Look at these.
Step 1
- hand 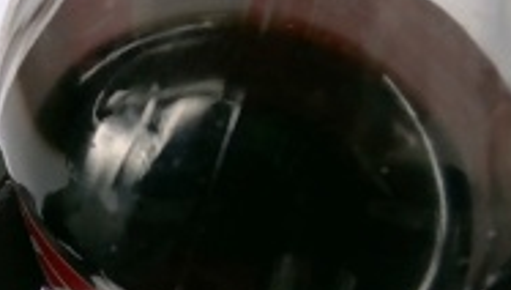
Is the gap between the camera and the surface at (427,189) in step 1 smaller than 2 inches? No
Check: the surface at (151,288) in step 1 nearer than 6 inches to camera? Yes
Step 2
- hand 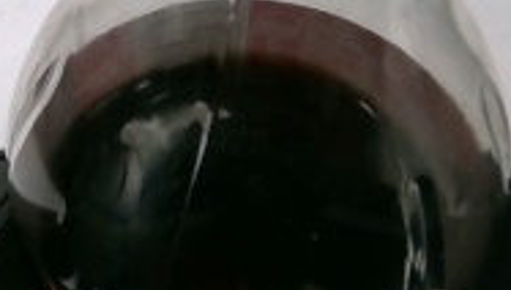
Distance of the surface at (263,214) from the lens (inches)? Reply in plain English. From the lens, the surface at (263,214) is about 2.6 inches away.
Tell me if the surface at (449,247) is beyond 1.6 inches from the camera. Yes
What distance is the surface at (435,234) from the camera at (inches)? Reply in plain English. As far as I can tell, the surface at (435,234) is 2.9 inches from the camera.
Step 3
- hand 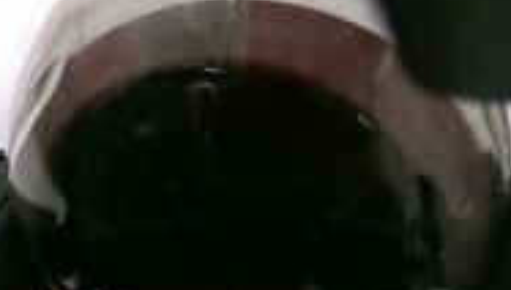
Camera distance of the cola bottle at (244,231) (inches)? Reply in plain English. The picture puts the cola bottle at (244,231) at a depth of 2.7 inches.
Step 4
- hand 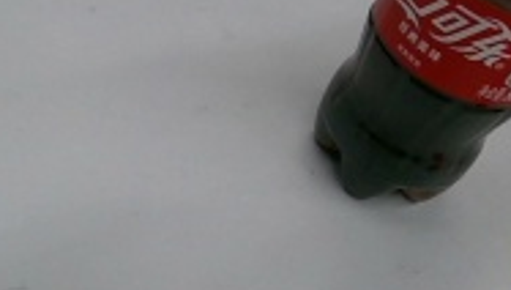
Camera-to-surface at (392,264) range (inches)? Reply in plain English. The estimated depth of the surface at (392,264) from the camera is 9.0 inches.
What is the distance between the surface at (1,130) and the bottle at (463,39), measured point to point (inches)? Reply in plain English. Measured in 3D, the distance from the surface at (1,130) to the bottle at (463,39) is 6.4 inches.
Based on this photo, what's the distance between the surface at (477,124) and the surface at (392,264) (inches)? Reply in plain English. The direct distance between the surface at (477,124) and the surface at (392,264) works out to 2.4 inches.
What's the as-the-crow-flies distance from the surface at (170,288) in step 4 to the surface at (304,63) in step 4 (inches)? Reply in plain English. Straight-line distance, the surface at (170,288) in step 4 to the surface at (304,63) in step 4: 5.3 inches.
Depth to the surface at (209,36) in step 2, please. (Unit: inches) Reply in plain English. From the lens, the surface at (209,36) in step 2 is about 2.6 inches away.
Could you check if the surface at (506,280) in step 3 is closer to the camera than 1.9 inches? No
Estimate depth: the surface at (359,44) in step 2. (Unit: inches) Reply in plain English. The camera is separated from the surface at (359,44) in step 2 by 2.6 inches.
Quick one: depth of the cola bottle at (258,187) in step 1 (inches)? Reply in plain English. Seen from the camera, the cola bottle at (258,187) in step 1 lies at a depth of 2.5 inches.
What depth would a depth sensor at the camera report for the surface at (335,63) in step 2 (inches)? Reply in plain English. Measured from the camera, the surface at (335,63) in step 2 is 2.6 inches away.
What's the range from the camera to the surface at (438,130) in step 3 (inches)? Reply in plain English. The distance from the camera to the surface at (438,130) in step 3 is 2.9 inches.
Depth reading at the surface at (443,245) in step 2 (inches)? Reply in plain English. The picture puts the surface at (443,245) in step 2 at a depth of 3.0 inches.
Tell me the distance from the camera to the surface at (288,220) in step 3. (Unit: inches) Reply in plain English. The picture puts the surface at (288,220) in step 3 at a depth of 2.7 inches.
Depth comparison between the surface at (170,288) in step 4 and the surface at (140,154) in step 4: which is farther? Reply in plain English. Of the pair the surface at (170,288) in step 4 and the surface at (140,154) in step 4, the one farther out is the surface at (140,154) in step 4.
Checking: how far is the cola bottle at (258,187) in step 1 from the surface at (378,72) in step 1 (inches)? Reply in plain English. The vector from the cola bottle at (258,187) in step 1 to the surface at (378,72) in step 1 has a length of 0.8 inches.
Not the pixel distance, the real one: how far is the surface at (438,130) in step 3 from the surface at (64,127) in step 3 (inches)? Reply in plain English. Taking depth into account, the surface at (438,130) in step 3 and the surface at (64,127) in step 3 are 1.8 inches apart.
